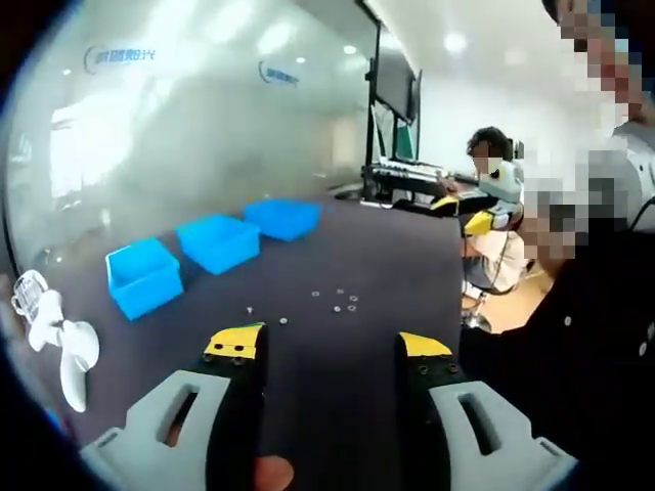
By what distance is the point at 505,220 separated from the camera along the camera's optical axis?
25.4 centimetres

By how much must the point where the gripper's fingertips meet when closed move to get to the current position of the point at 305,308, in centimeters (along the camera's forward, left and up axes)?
(14.2, 3.4, -4.0)

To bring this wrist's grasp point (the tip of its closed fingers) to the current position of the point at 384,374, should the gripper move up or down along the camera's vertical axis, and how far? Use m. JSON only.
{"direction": "down", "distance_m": 0.082}

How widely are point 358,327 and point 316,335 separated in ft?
0.163

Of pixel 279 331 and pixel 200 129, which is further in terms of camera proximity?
pixel 200 129

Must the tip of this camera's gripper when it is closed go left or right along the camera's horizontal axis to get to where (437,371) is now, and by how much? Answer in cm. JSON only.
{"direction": "right", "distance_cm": 4.4}

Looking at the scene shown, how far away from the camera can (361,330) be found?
233 mm

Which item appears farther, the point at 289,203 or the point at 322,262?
the point at 289,203

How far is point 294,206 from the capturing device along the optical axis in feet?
1.833

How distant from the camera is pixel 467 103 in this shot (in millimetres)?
2461

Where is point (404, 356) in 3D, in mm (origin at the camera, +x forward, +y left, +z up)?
(80, -31, -52)

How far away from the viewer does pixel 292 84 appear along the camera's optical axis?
76.2 centimetres

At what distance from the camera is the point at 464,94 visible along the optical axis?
2.413 metres

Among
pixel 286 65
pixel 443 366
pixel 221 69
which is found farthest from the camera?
pixel 286 65

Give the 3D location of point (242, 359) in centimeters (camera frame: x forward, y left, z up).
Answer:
(7.0, 3.6, -4.8)

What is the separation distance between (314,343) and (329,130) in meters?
1.128

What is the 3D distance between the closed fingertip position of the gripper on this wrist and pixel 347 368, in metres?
0.098

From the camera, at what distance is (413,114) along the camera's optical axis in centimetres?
113.9

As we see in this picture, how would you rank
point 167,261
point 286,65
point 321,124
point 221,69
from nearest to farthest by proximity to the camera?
point 167,261
point 221,69
point 286,65
point 321,124

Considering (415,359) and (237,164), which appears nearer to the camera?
(415,359)

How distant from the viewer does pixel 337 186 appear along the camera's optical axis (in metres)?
1.328

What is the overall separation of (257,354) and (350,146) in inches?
56.77

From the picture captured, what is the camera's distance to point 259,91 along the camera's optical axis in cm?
63.8

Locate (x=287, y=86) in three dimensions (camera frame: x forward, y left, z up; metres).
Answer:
(0.742, 0.197, 0.635)

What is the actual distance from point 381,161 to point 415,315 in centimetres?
71.9

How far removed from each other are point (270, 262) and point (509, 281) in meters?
1.099

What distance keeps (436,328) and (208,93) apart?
79.1cm
